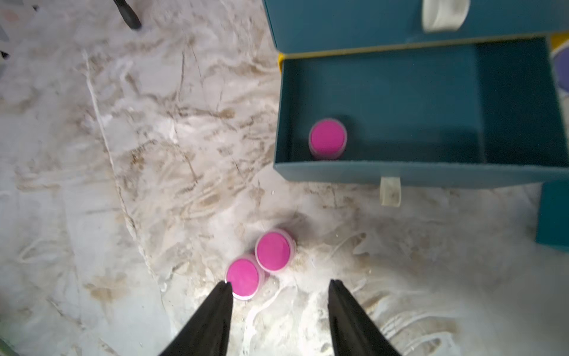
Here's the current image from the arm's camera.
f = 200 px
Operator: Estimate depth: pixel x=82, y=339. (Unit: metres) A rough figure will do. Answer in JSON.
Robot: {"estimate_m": 0.22}
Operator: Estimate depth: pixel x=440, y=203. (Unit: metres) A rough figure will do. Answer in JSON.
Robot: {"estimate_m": 0.18}
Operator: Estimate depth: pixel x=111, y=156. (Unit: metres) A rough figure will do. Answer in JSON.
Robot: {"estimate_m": 0.26}
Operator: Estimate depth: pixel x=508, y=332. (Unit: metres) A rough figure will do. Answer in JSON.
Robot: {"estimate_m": 0.16}
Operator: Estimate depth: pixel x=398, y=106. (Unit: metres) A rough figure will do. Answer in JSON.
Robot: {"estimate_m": 0.20}
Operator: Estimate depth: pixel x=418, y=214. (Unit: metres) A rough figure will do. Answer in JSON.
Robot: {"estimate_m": 0.19}
